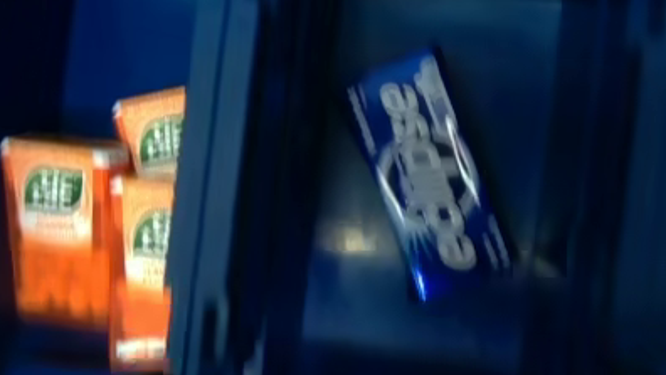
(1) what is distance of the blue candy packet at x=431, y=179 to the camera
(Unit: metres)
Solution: 0.181 m
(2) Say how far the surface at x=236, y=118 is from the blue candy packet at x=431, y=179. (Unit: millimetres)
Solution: 75 mm
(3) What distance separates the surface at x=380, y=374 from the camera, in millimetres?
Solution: 192 mm
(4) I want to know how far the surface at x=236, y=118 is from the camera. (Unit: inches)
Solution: 5.1 in
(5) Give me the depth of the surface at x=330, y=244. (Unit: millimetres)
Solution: 202 mm
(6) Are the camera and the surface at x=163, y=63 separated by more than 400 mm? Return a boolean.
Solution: false
